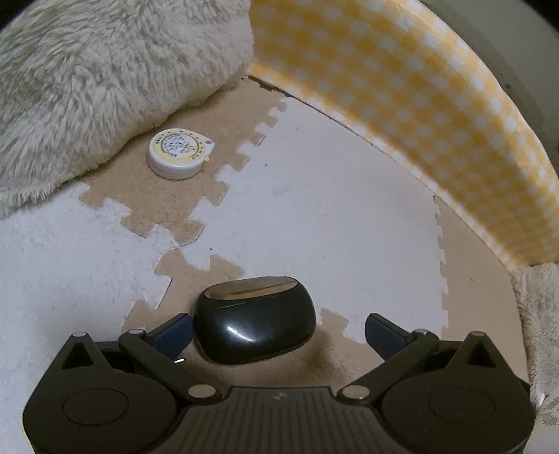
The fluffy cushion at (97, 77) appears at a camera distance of 11 centimetres.
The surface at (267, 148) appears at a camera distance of 26 centimetres.
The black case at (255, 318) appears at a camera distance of 15 centimetres.
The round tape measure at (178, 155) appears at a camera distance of 19 centimetres.
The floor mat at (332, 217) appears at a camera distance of 25 centimetres.
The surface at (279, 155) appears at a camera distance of 26 centimetres.
